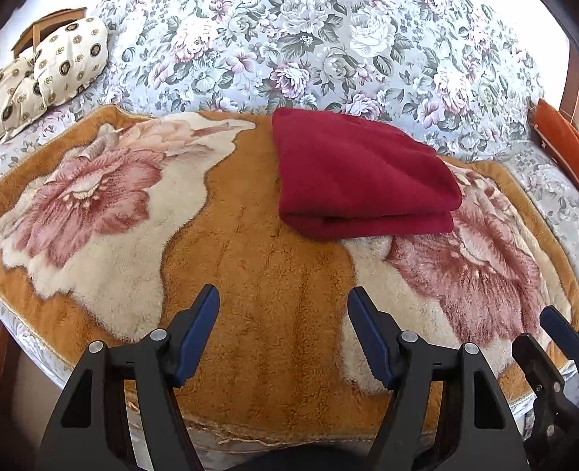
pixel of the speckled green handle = no speckled green handle in view
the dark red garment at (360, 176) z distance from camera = 18.0 cm
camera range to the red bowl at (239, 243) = not visible
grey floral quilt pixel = (323, 56)
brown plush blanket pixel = (263, 289)
